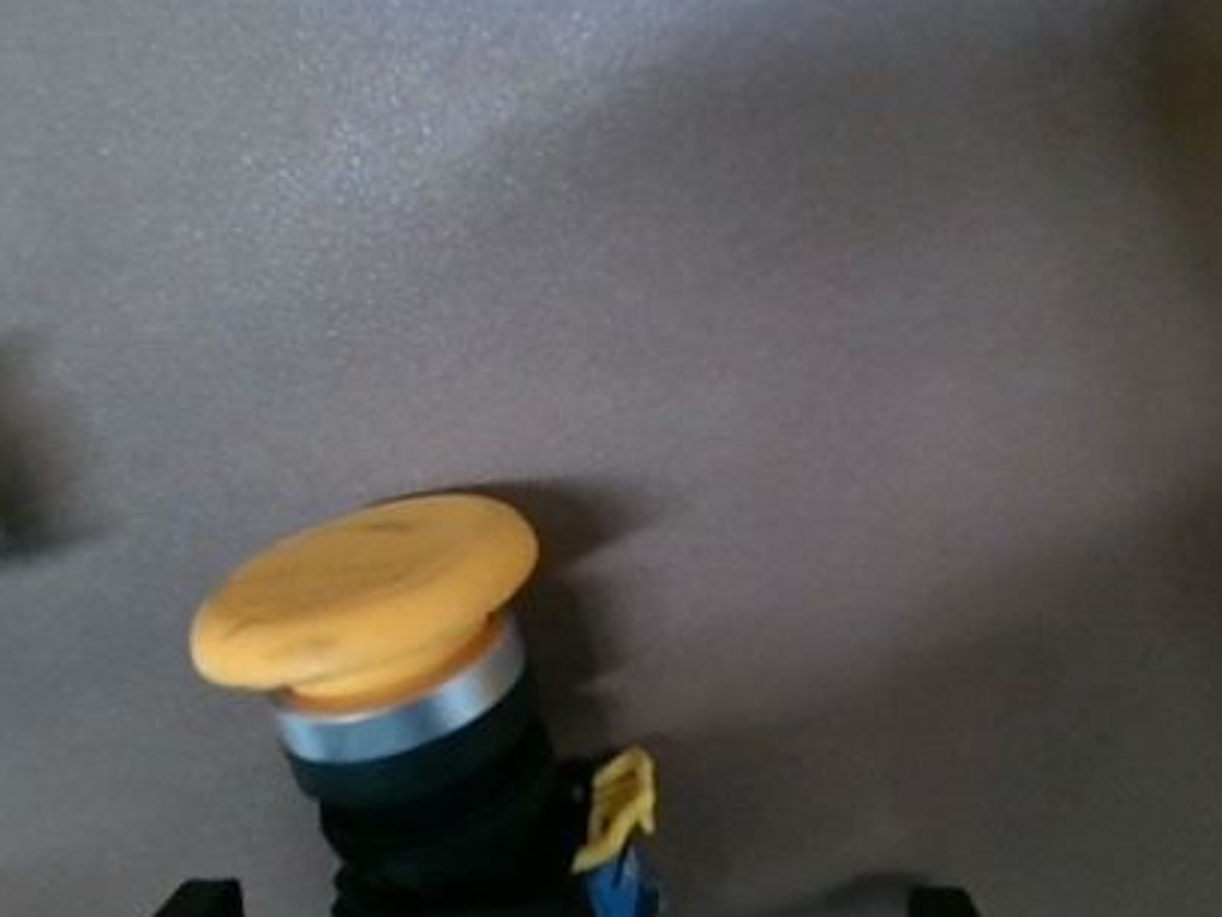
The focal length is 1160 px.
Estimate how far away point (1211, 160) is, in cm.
11.7
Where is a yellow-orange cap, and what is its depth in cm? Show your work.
Position in the image: (369, 603)
Edge pixels: (201, 671), (534, 546)
Size in the image = √((534 − 201)² + (671 − 546)²) = 356 px
Real size ≈ 3.7 cm
Distance = focal length × real size / size in the image = 1160 × 3.7 / 356 = 12.1 cm
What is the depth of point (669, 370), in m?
0.136
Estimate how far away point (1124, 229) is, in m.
0.121
